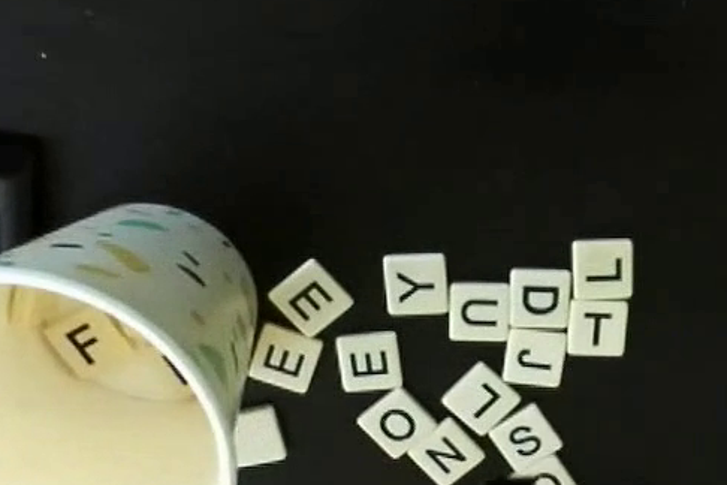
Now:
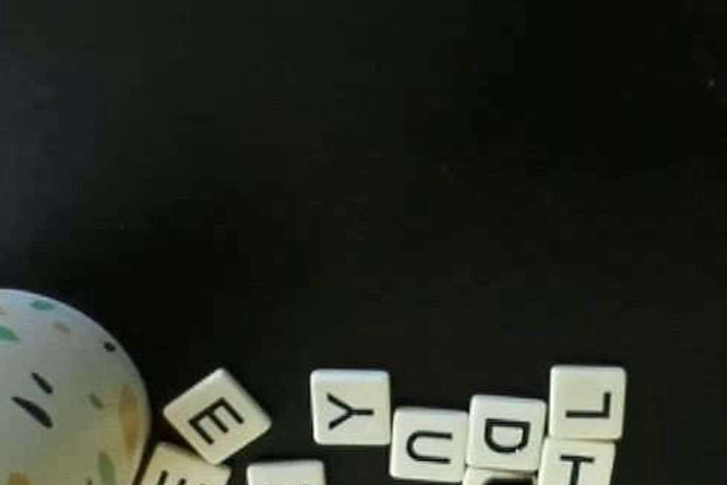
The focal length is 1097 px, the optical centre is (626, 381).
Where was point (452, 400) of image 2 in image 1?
[494, 274]
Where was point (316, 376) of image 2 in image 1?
[387, 259]
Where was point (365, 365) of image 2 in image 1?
[425, 249]
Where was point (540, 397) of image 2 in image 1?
[565, 267]
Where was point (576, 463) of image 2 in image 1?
[597, 319]
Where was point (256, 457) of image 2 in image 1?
[342, 330]
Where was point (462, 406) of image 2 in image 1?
[504, 278]
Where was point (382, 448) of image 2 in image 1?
[442, 316]
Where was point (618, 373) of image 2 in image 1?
[626, 243]
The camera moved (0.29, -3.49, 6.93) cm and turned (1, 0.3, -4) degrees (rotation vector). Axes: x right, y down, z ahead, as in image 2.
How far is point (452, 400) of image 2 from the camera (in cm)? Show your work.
Match in image 1: (494, 274)
Lens distortion: small
Without the rotation = (494, 274) rotated by (-1, -0.3, 4) degrees = (496, 284)
Disparity in y = 284 - 400 = -116 px
Pixels from centre = 284 - 381 = -97 px
Depth = (focal length × move down - pixels from centre × move ahead) / disparity = (1097 × (-3.49) - (-97) × 6.93) / (-116) = (-3828.53 - (-672.21)) / (-116) = -3156.32 / (-116) = 27.2 cm
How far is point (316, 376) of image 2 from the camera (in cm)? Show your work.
Match in image 1: (387, 259)
Lens distortion: small
Without the rotation = (387, 259) rotated by (-1, -0.3, 4) degrees = (390, 262)
Disparity in y = 262 - 376 = -114 px
Pixels from centre = 262 - 381 = -119 px
Depth = (focal length × move down - pixels from centre × move ahead) / disparity = (1097 × (-3.49) - (-119) × 6.93) / (-114) = (-3828.53 - (-824.67)) / (-114) = -3003.86 / (-114) = 26.3 cm
